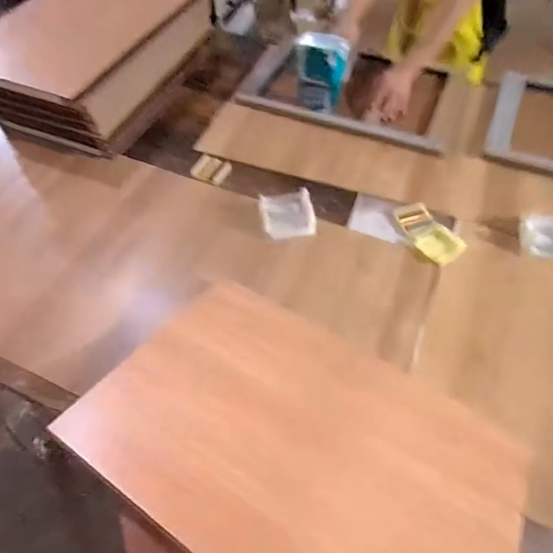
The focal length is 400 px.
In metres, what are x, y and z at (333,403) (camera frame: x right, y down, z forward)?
(0.088, 0.197, 0.617)

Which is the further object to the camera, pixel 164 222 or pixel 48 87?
pixel 48 87

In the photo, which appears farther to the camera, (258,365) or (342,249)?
(342,249)

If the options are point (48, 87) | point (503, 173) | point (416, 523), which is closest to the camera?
point (416, 523)

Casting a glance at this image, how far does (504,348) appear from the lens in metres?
0.70

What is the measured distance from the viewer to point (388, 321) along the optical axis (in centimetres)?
71.6

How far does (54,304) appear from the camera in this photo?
2.441ft

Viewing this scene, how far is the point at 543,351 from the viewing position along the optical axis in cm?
69.6

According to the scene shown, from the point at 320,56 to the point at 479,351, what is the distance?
720mm

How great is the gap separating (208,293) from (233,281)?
6.1cm

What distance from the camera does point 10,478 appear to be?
1.31 metres

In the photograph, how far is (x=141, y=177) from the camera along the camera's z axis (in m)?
0.90

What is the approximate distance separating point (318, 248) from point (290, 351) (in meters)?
0.24

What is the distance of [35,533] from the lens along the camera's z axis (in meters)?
1.26

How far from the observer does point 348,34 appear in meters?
1.03

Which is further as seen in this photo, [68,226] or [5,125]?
[5,125]

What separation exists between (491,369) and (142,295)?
2.099 ft

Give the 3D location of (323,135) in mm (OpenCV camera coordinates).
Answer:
(123, -373, 1053)

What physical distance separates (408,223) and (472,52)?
704 mm

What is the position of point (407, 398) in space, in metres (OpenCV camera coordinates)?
(0.196, 0.183, 0.596)

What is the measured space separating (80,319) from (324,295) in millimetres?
451

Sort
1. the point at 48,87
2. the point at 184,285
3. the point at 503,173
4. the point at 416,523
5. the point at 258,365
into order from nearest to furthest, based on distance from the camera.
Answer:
the point at 416,523
the point at 258,365
the point at 184,285
the point at 503,173
the point at 48,87

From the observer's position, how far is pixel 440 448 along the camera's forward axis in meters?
0.54
